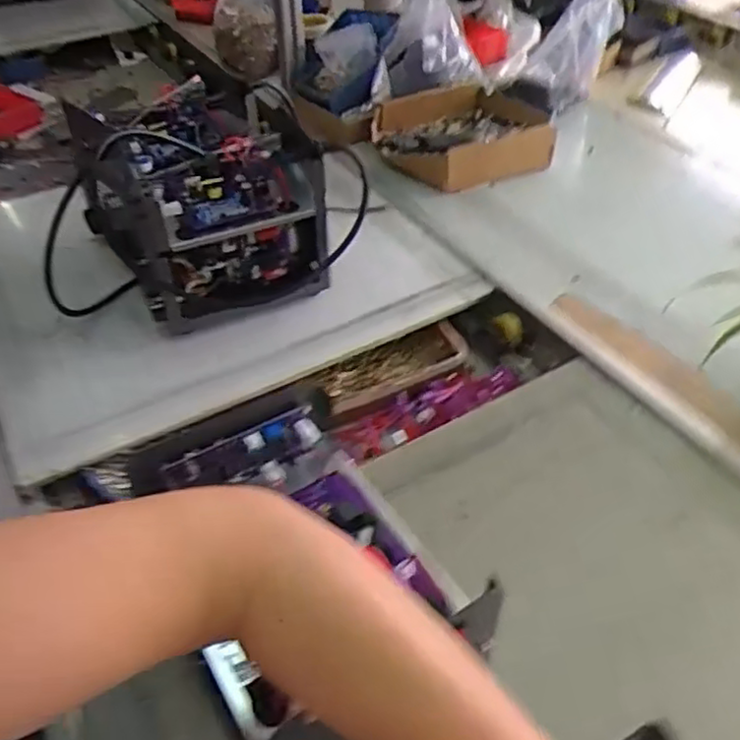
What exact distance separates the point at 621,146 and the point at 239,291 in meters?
0.834

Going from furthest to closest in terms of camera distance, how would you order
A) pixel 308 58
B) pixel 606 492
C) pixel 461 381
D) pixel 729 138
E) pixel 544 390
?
pixel 729 138, pixel 308 58, pixel 461 381, pixel 544 390, pixel 606 492

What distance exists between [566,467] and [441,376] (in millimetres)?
215

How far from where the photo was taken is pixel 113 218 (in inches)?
38.50

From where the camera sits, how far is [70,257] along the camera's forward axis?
104.2 cm

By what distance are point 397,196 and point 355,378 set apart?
0.418m

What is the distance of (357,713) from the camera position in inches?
10.79

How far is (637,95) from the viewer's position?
1.540 meters

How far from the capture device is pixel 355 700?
0.271m

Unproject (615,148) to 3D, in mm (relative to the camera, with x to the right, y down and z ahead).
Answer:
(460, -416, 1317)

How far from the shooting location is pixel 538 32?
4.881 feet

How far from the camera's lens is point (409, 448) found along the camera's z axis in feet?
2.377

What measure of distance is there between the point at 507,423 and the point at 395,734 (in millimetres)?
499

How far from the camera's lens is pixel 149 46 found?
188.4cm

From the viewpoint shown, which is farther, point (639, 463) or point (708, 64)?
point (708, 64)

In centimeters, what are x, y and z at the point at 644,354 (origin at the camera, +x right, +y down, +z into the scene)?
(30.0, -1.7, 76.9)

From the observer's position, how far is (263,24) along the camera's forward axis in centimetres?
150.6

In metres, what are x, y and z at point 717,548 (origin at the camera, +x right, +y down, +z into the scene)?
(0.303, 0.156, 0.613)

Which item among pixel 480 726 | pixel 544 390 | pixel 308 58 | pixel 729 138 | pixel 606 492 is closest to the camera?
pixel 480 726

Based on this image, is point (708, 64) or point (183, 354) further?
point (708, 64)

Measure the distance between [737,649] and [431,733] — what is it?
38.6cm

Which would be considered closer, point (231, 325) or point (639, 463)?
point (639, 463)

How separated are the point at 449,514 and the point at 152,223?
45.7 cm
